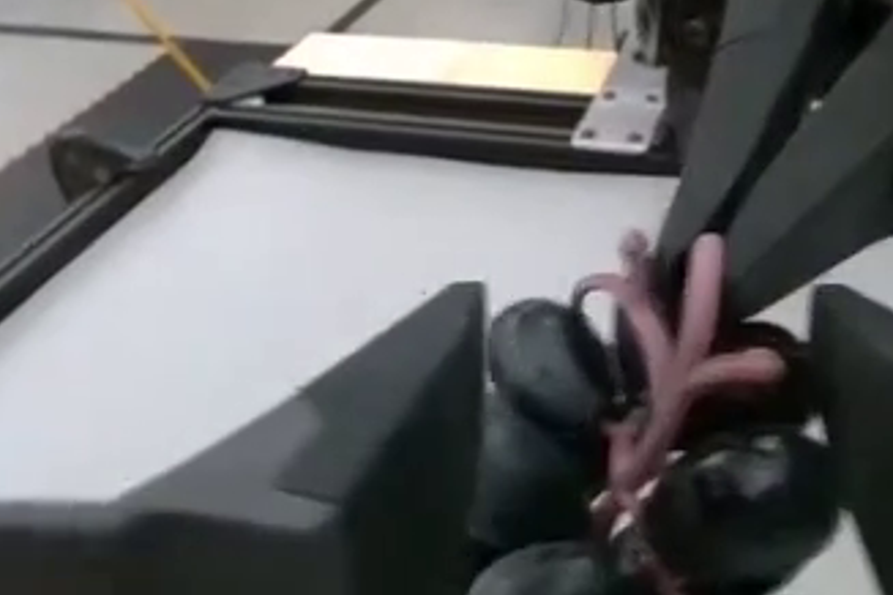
Query: Grasp planning: width of the fruit at pixel (735, 519) in m?
Result: 0.023 m
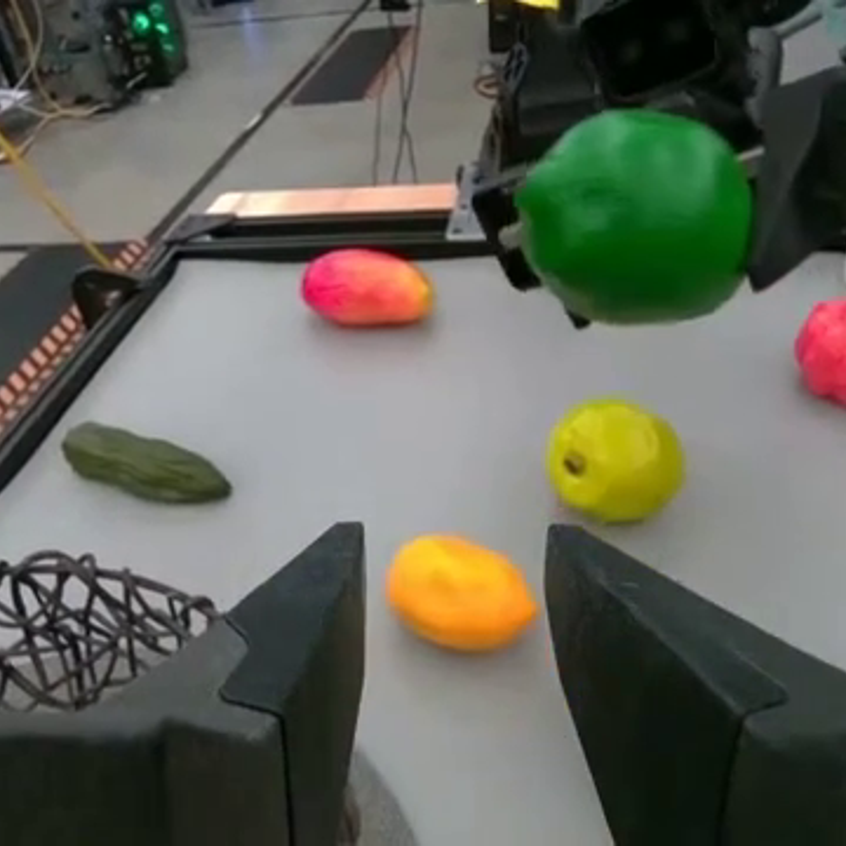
Query: Grasp planning: width of the green pepper in m?
Result: 0.070 m
